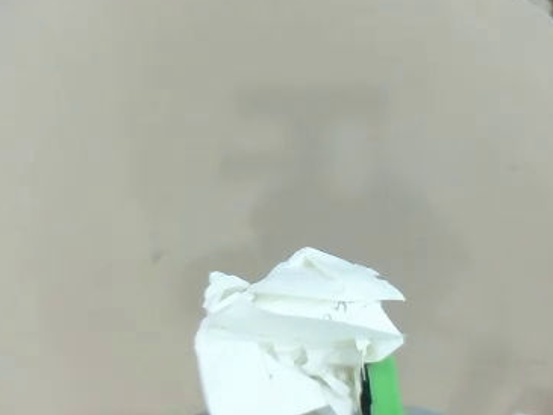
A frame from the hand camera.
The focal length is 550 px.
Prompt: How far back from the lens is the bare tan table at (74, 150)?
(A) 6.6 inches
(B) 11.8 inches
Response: (B)

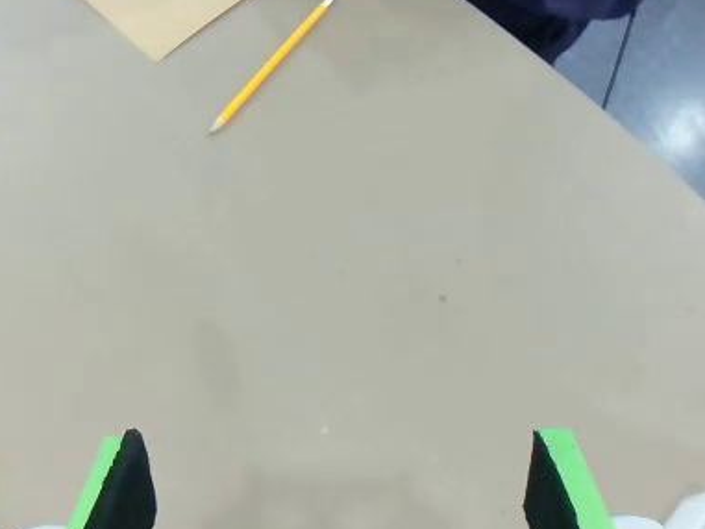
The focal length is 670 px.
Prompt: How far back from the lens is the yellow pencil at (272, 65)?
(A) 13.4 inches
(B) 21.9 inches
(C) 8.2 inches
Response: (B)

